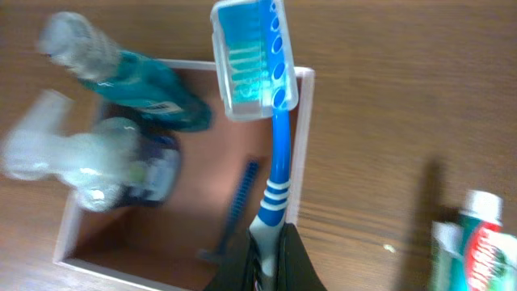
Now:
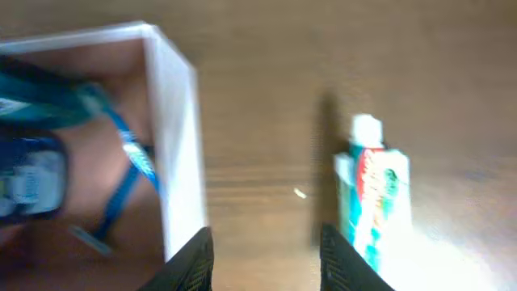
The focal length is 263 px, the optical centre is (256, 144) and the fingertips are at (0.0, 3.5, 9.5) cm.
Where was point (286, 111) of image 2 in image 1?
[390, 166]
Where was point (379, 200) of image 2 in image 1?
[487, 279]
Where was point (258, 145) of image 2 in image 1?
[356, 189]
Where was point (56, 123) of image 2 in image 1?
[180, 126]
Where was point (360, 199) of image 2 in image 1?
[467, 274]
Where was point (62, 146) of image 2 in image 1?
[179, 147]
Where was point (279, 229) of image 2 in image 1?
[360, 276]
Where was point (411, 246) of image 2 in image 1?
out of view
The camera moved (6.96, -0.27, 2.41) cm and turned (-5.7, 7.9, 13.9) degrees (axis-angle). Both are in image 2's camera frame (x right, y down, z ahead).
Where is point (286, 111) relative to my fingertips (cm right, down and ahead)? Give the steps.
Same point in image 1: (390, 166)
Lens distortion: small
With the camera's turn undone = (390, 166) rotated by (5.7, -7.9, -13.9) degrees = (346, 113)
Disparity in x = 346 - 286 = 60 px
Pixels from centre = 346 - 256 = 90 px
Depth = (focal length * move right - pixels from centre * move ahead) / disparity = (263 * 6.96 - 90 * 2.41) / 60 = (1830.48 - 216.9) / 60 = 1613.58 / 60 = 26.9 cm
Right of the camera = (x - centre x) * depth / focal length = (286 - 256) * 26.9 / 263 = 3.1 cm
Down from the camera = (y - centre y) * depth / focal length = (111 - 144) * 26.9 / 263 = -3.4 cm
From the fingertips = (right, down, depth) - fingertips = (3.1, -3.4, 26.9) - (0.0, 3.5, 9.5) = (3.1, -6.9, 17.4) cm
Between the fingers? no
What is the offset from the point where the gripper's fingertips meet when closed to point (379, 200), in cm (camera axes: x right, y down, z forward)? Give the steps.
Same point in image 1: (487, 279)
Lens distortion: small
With the camera's turn undone = (487, 279) rotated by (5.7, -7.9, -13.9) degrees = (442, 189)
Disparity in x = 442 - 379 = 63 px
Pixels from centre = 442 - 256 = 186 px
Depth = (focal length * move right - pixels from centre * move ahead) / disparity = (263 * 6.96 - 186 * 2.41) / 63 = (1830.48 - 448.26) / 63 = 1382.22 / 63 = 21.9 cm
Right of the camera = (x - centre x) * depth / focal length = (379 - 256) * 21.9 / 263 = 10.2 cm
Down from the camera = (y - centre y) * depth / focal length = (200 - 144) * 21.9 / 263 = 4.7 cm
From the fingertips = (right, down, depth) - fingertips = (10.2, 4.7, 21.9) - (0.0, 3.5, 9.5) = (10.2, 1.2, 12.4) cm
Between the fingers? no
